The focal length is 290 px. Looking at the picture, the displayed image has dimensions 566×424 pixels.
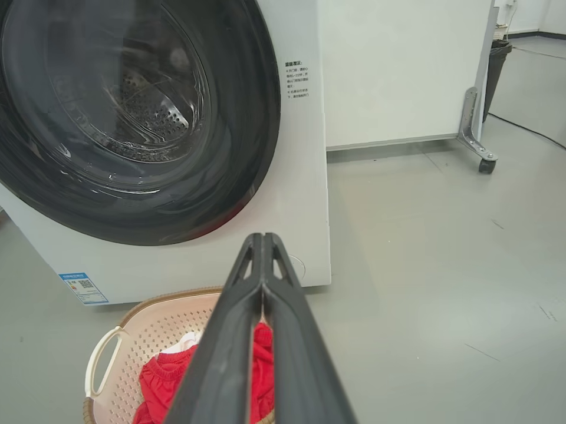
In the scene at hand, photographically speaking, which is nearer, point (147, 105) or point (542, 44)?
point (147, 105)

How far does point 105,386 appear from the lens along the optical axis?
15.93 inches

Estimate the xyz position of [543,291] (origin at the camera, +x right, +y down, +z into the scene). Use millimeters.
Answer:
(522, 158, 574)

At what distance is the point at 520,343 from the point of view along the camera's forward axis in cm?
49.4

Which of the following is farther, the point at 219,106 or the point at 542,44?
the point at 542,44

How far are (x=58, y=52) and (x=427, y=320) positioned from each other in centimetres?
75.7

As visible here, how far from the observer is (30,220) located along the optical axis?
52.6 cm

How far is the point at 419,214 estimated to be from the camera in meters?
0.840

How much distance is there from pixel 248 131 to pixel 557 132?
1.315 m

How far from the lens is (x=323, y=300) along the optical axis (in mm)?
635

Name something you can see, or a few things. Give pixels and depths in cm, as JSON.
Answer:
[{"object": "basket", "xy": [151, 335], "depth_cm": 51.3}]

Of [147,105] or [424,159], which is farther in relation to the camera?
[424,159]

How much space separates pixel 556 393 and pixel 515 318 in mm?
139

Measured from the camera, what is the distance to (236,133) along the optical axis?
0.426 meters

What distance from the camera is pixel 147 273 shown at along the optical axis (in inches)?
23.54

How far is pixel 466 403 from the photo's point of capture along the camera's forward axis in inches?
16.82

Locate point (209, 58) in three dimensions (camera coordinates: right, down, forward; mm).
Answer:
(-95, -196, 384)

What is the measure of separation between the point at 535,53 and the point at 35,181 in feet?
10.108
